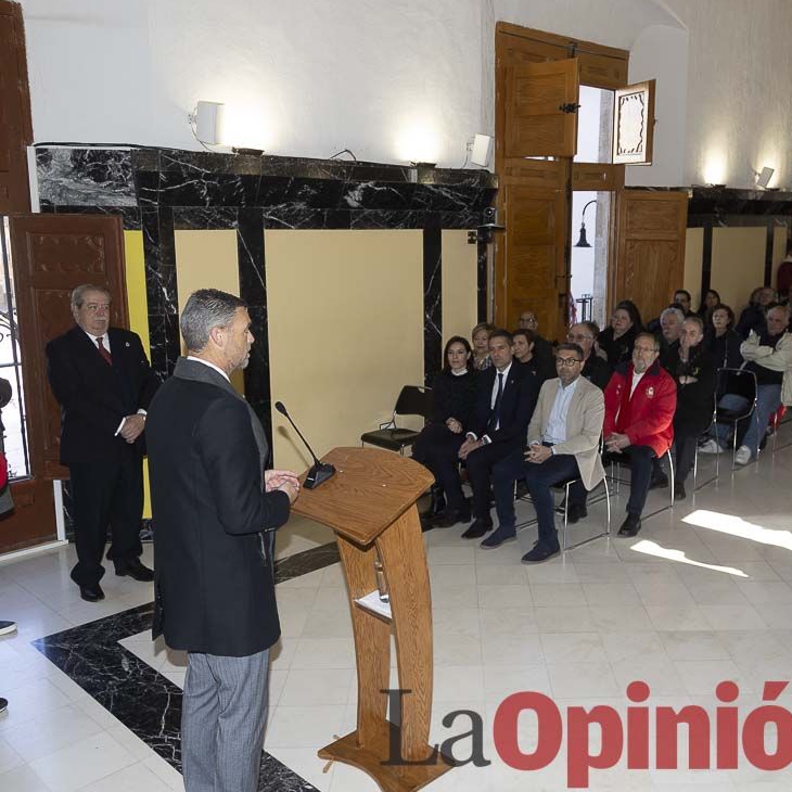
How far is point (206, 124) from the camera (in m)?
4.871
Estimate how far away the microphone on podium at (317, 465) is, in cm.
255.3
